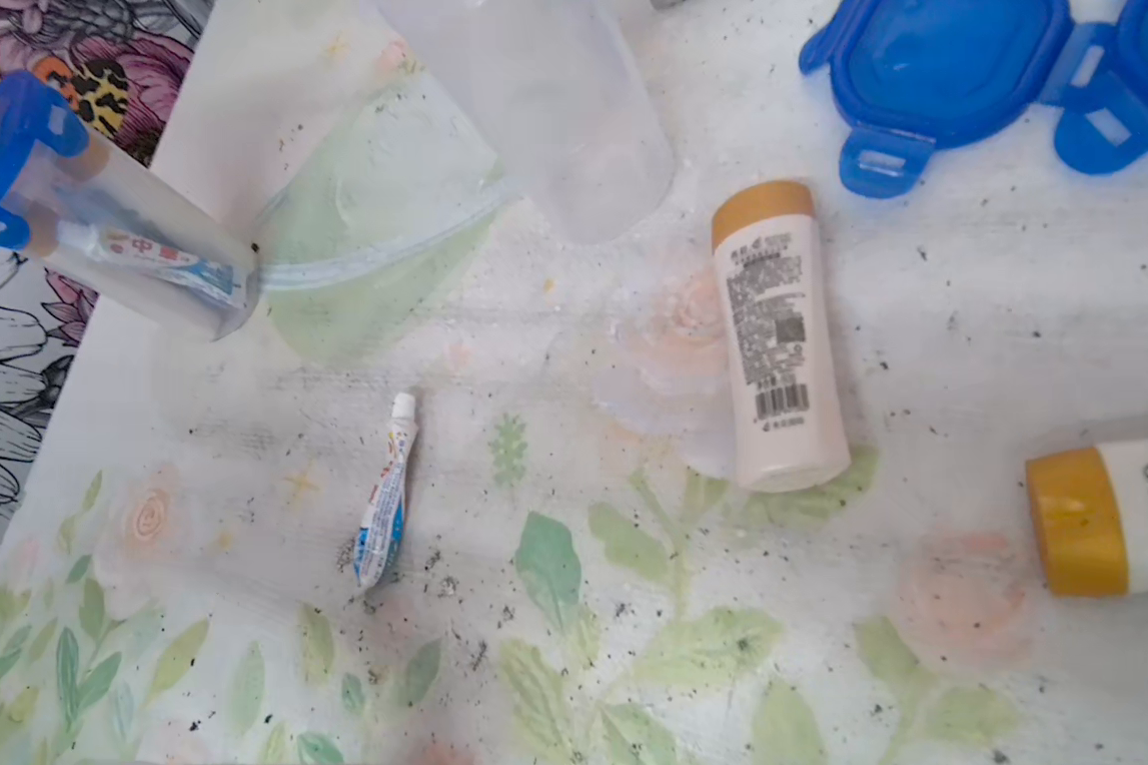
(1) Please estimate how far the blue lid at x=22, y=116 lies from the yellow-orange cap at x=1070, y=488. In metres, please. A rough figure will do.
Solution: about 0.47 metres
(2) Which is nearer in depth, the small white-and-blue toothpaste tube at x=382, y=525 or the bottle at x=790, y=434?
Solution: the bottle
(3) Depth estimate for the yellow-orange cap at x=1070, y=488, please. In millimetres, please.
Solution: about 203 millimetres
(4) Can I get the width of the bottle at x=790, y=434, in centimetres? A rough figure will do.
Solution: about 4 centimetres
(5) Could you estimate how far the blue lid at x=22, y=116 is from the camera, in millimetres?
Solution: about 331 millimetres
